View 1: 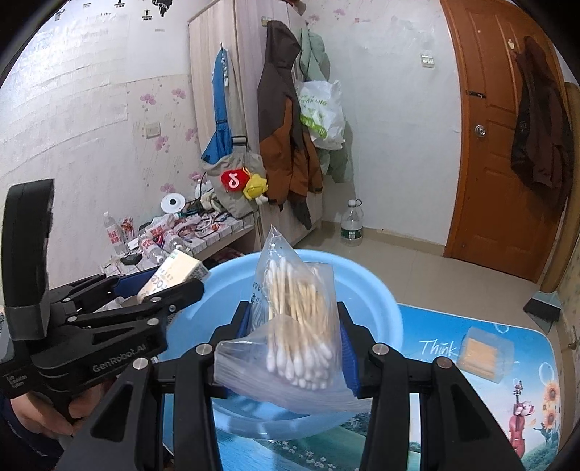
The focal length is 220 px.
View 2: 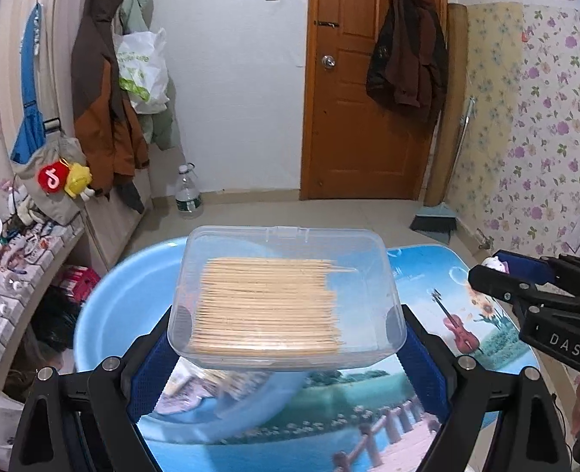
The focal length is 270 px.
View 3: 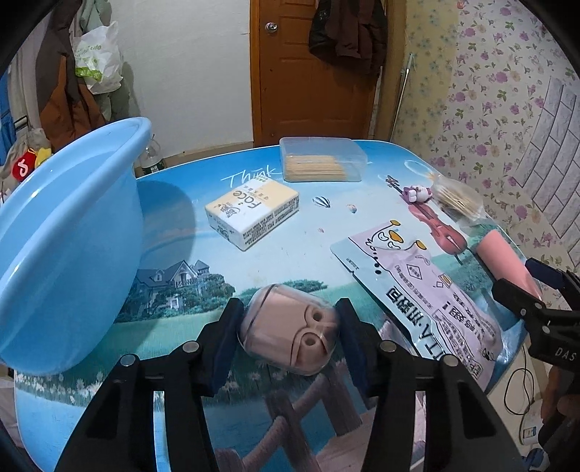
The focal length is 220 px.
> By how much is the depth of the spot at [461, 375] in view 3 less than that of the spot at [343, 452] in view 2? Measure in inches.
5.9 inches
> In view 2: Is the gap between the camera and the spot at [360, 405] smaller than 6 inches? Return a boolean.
false
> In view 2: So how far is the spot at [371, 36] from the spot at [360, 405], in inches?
64.9 inches
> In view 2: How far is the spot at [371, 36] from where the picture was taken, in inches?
45.1 inches
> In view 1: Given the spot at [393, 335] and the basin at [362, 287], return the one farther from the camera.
the basin at [362, 287]
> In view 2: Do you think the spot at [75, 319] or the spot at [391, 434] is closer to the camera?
the spot at [391, 434]
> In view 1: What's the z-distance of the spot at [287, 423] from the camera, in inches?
4.7 inches
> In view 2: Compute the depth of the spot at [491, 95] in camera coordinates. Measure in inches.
39.4 inches
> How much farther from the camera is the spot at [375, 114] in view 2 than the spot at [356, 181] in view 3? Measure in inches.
47.2 inches
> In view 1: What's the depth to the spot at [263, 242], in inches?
48.3 inches
